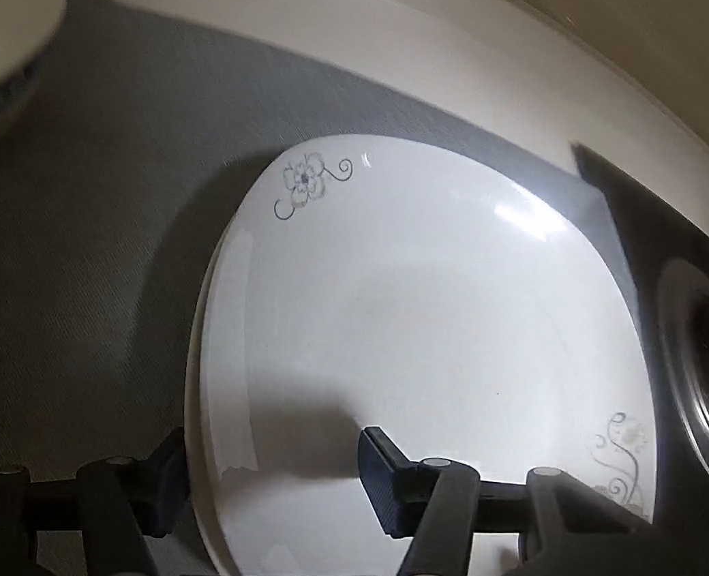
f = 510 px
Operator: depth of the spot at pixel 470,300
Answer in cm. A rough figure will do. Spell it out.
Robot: twenty-one centimetres
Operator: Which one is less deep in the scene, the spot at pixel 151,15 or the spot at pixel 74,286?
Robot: the spot at pixel 74,286
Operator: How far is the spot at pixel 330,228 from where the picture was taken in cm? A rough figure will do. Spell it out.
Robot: eighteen centimetres
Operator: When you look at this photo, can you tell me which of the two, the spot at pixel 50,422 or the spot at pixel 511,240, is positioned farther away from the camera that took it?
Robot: the spot at pixel 511,240
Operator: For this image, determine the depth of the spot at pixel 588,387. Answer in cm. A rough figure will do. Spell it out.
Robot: twenty-one centimetres
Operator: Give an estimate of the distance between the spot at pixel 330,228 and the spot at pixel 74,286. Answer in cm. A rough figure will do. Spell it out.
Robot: ten centimetres
